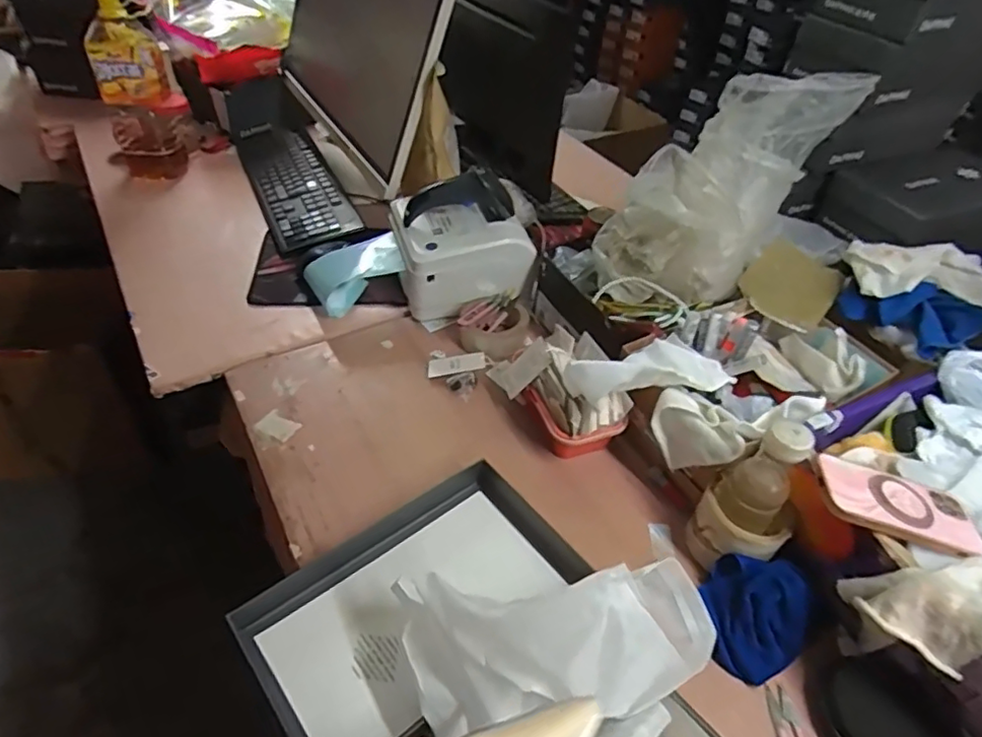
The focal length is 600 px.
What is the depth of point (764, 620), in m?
0.540
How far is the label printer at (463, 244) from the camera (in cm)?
91.4
